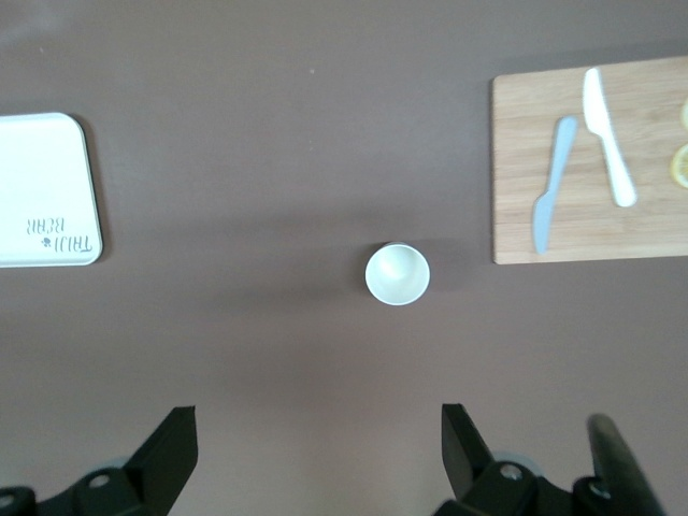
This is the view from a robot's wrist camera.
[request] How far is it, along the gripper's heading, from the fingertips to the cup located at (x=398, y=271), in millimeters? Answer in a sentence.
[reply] For the fingertips to be even with the cup located at (x=398, y=271), the arm must advance 403 mm.
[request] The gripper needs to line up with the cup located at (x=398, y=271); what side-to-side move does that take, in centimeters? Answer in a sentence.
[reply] I need to move sideways to line up with the cup located at (x=398, y=271), and the move is 8 cm right.
